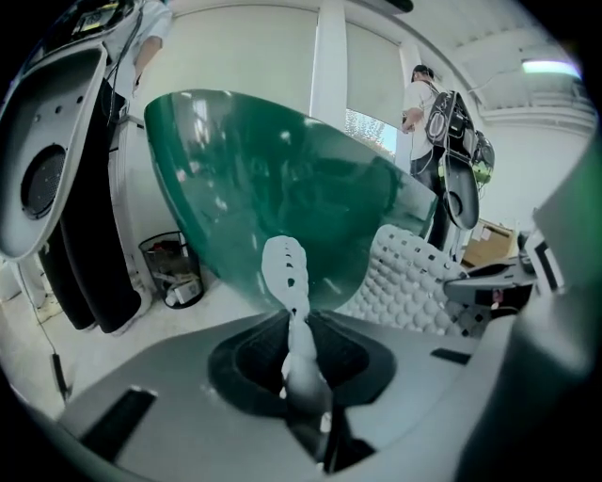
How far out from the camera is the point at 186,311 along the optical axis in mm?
447

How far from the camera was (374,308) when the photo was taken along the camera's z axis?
246 mm

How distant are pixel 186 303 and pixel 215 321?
6.43 inches

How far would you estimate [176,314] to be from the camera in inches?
16.30

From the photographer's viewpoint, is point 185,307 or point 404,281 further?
point 185,307

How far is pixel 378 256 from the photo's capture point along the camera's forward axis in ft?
0.863

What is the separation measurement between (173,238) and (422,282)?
1303mm

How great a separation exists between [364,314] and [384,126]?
5.100 ft

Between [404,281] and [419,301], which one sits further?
[404,281]

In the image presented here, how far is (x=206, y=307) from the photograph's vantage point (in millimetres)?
487

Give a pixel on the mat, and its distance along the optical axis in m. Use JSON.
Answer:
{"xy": [403, 281], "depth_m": 0.212}

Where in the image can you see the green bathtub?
(281, 179)

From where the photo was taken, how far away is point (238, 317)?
47.0cm

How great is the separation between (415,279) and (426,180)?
0.896 m

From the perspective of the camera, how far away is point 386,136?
108.5 cm

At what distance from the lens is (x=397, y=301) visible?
212 mm

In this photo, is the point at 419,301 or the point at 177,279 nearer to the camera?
the point at 419,301

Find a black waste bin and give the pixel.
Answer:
[173,267]

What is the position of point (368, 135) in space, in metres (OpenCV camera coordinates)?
(0.621, -0.975, 1.063)

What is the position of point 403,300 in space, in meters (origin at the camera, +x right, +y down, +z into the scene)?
(0.176, 0.104, 0.204)
